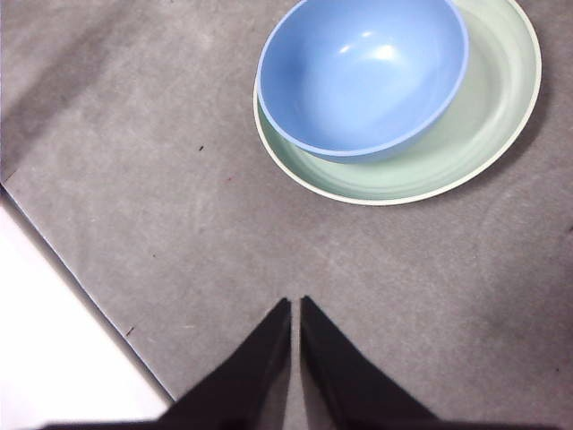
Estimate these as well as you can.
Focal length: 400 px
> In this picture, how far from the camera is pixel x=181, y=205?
roughly 335 millimetres
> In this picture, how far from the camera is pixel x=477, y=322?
roughly 245 millimetres
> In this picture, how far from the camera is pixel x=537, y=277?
roughly 244 millimetres
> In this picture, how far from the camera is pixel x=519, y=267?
roughly 248 millimetres
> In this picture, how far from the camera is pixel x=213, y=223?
roughly 321 millimetres
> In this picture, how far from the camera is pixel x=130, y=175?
roughly 360 millimetres
